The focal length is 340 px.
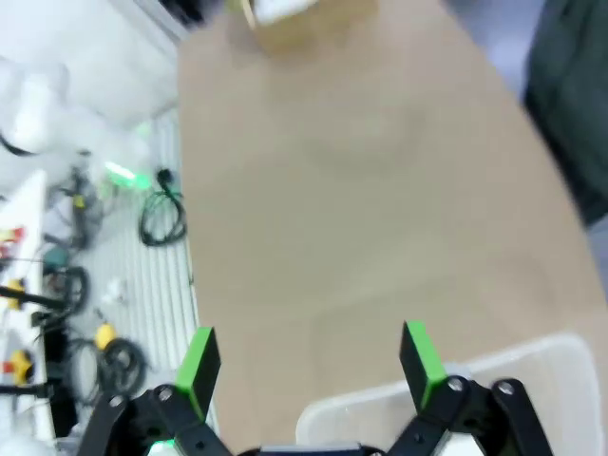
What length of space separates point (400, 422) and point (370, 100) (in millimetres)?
485

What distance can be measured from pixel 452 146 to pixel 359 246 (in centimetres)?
20.3

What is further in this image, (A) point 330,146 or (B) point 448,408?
(A) point 330,146

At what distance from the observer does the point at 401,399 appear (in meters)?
0.400

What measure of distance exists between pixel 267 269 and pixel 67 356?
30.27 inches

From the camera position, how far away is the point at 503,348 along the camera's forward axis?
0.371 meters

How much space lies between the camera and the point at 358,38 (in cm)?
57.6

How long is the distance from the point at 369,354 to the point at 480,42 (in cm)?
178.0

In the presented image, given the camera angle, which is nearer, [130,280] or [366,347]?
[366,347]

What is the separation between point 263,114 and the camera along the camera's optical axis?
0.603 m

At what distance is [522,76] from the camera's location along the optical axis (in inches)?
53.08

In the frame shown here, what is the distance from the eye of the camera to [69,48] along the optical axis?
131.5cm

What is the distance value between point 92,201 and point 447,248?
3.267ft

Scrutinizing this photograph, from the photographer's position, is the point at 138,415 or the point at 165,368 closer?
the point at 138,415

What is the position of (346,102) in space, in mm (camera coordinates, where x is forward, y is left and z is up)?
(548, -71, 220)

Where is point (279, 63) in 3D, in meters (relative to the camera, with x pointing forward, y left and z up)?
(0.626, 0.047, 0.337)

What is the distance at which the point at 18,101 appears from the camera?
502mm

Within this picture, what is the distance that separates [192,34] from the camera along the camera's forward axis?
77.5 cm

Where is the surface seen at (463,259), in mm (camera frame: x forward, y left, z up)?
(421, -210, -34)

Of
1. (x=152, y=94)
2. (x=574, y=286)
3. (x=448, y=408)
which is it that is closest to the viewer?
(x=448, y=408)

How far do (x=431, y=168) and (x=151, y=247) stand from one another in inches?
25.70

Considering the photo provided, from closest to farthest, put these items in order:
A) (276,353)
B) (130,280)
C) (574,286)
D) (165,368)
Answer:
1. (574,286)
2. (276,353)
3. (165,368)
4. (130,280)

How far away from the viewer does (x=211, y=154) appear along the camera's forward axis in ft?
2.044
